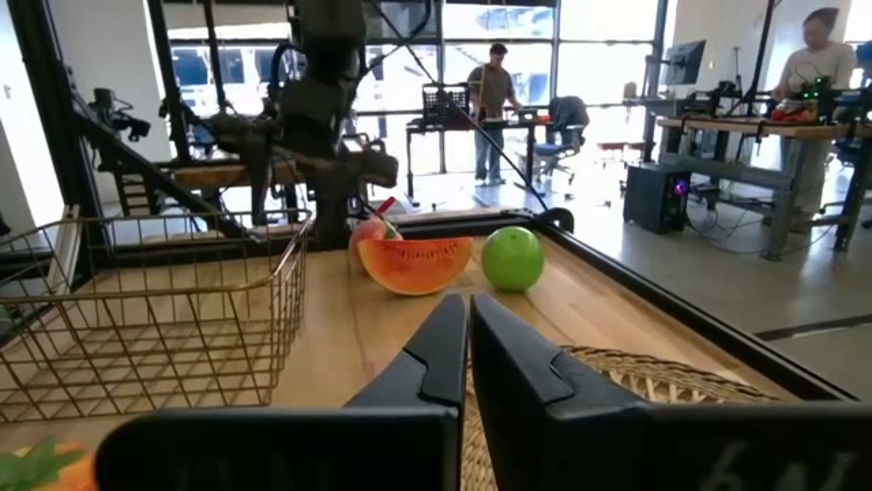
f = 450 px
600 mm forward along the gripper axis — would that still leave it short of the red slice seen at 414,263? no
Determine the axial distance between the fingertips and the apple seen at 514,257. 41.3 cm.
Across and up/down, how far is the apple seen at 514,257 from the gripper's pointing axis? The alignment correction needed for the apple seen at 514,257 in the end effector's frame is 8.7 cm right and 15.0 cm down.
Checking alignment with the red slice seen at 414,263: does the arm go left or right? Easy: left.
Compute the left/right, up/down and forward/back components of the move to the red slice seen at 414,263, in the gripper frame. Move the gripper 3.6 cm left, 15.9 cm down and 41.4 cm forward.
